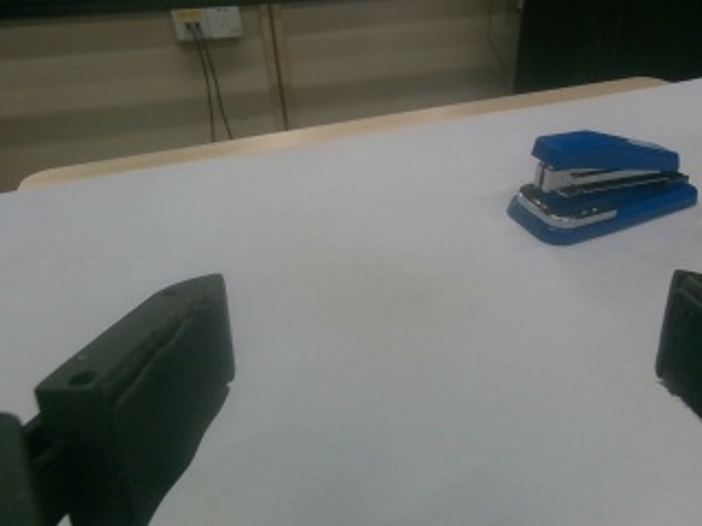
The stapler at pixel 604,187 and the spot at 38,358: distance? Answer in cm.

32.7 cm

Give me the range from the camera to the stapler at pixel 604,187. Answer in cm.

29.2 cm

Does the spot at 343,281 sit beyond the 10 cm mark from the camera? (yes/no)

yes

